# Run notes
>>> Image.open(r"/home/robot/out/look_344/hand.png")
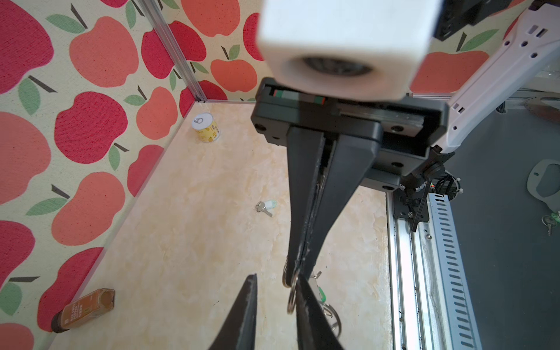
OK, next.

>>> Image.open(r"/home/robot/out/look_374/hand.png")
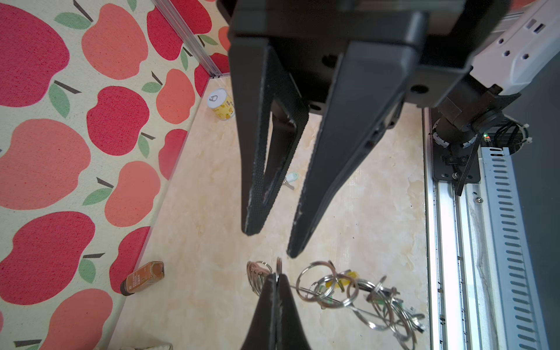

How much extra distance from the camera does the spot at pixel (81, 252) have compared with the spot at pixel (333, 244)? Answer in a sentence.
The offset in depth of the spot at pixel (81, 252) relative to the spot at pixel (333, 244) is 80 millimeters.
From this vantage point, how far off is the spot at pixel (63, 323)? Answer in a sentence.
Seen from the camera, the spot at pixel (63, 323) lies at a depth of 470 millimeters.
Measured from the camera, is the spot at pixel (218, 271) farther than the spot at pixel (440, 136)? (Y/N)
Y.
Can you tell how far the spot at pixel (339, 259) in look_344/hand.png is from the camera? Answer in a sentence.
The z-distance from the camera to the spot at pixel (339, 259) in look_344/hand.png is 430 millimeters.
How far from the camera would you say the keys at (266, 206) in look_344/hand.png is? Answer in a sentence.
The scene depth at the keys at (266, 206) in look_344/hand.png is 521 millimeters.
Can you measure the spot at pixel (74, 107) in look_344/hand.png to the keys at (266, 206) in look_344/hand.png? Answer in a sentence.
The estimated distance from the keys at (266, 206) in look_344/hand.png to the spot at pixel (74, 107) in look_344/hand.png is 526 millimeters.
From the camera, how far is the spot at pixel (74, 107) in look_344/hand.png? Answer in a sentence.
The z-distance from the camera to the spot at pixel (74, 107) in look_344/hand.png is 482 millimeters.
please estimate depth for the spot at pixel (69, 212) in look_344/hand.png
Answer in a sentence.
The z-distance from the camera to the spot at pixel (69, 212) in look_344/hand.png is 489 millimeters.
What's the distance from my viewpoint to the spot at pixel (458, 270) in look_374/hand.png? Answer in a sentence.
The distance from the camera to the spot at pixel (458, 270) in look_374/hand.png is 334 millimeters.
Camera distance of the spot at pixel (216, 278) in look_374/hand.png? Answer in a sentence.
The picture puts the spot at pixel (216, 278) in look_374/hand.png at a depth of 480 millimeters.
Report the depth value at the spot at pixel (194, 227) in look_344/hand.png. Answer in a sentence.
Along the camera's viewing axis, the spot at pixel (194, 227) in look_344/hand.png is 529 millimeters out.
